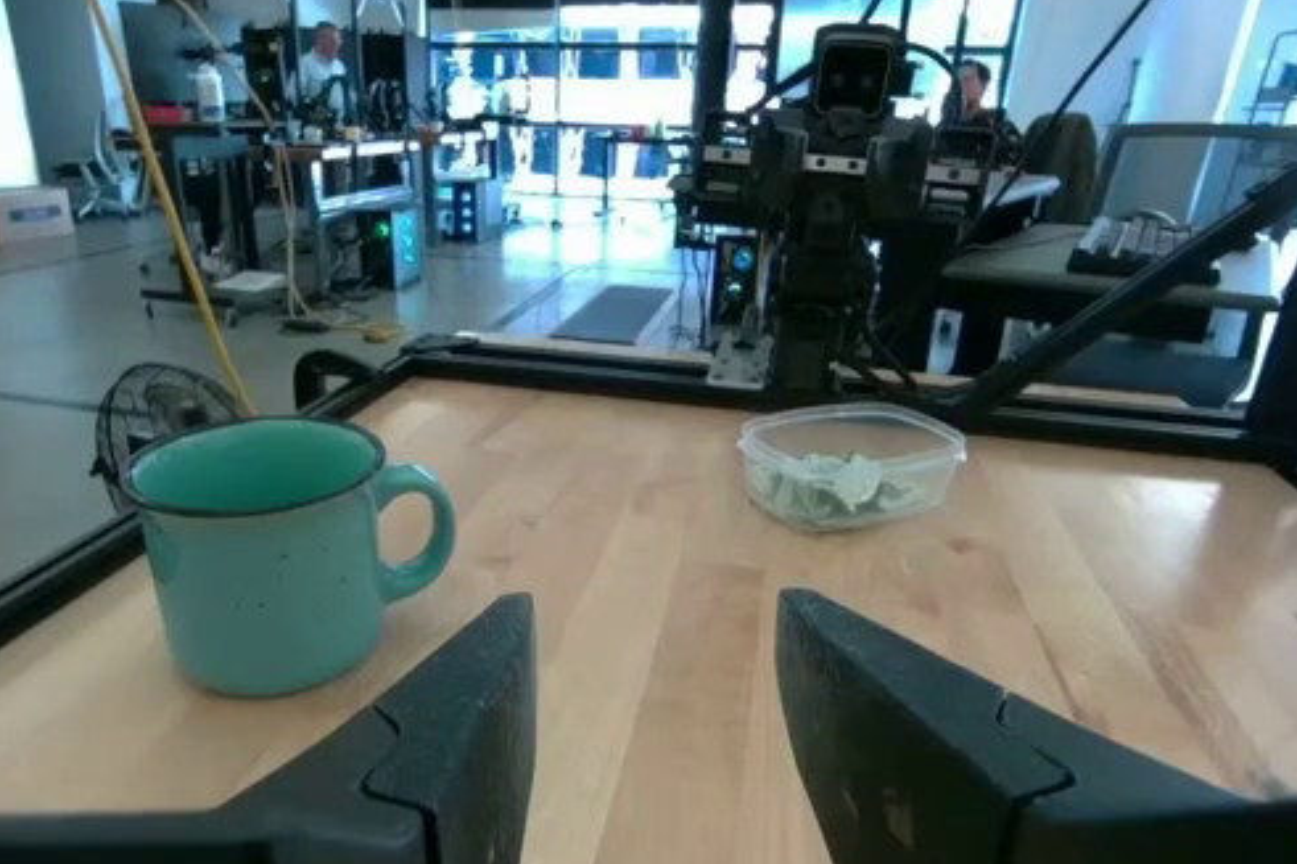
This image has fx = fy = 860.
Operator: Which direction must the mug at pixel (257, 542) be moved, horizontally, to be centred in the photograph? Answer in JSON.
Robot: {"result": "right"}
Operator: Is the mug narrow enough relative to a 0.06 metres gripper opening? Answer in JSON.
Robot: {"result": false}
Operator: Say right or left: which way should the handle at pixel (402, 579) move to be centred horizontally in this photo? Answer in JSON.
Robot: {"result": "right"}
